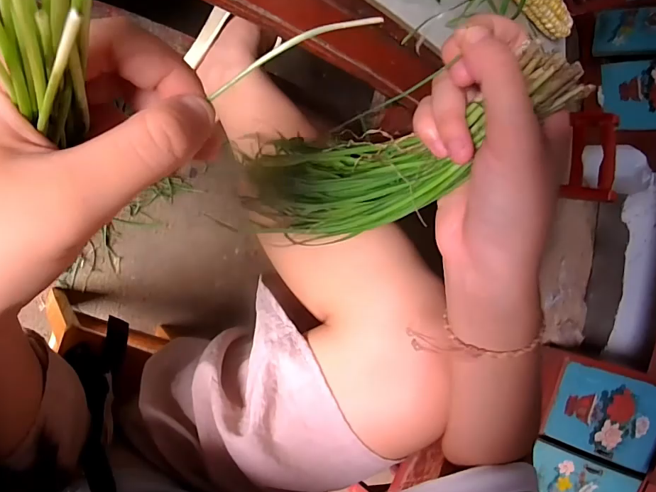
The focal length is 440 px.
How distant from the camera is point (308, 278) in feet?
1.185

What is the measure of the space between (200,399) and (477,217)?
28.1cm

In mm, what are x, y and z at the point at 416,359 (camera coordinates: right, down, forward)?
(60, 73, 277)

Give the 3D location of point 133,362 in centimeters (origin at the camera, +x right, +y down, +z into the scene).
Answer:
(-24.0, 15.2, 50.1)

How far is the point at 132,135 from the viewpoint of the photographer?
0.094 metres

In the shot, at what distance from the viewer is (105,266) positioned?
2.329 ft

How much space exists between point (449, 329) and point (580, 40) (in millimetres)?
2803

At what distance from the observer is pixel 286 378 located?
31.9 cm

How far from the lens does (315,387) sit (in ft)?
1.018

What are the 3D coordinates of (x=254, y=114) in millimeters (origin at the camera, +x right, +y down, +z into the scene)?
(-72, -133, 425)

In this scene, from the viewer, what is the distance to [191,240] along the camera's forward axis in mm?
799

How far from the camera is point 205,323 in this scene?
850 mm

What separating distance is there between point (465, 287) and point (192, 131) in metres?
0.143

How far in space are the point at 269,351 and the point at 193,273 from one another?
524 mm

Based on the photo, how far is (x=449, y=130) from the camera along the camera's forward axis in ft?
0.573

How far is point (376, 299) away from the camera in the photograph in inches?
12.16
